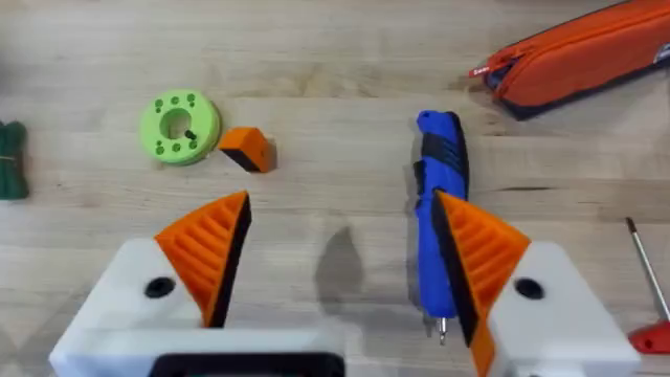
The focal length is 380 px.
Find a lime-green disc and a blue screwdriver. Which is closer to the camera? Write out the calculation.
Lime-green disc: pixel (180, 150), depth ≈ 42.7 cm
Blue screwdriver: pixel (443, 168), depth ≈ 37.7 cm
Depths: 37.7 < 42.7
Answer: blue screwdriver
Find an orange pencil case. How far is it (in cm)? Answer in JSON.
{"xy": [608, 46], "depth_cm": 34.0}
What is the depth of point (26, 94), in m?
0.478
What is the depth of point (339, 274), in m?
0.399
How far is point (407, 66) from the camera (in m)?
0.445
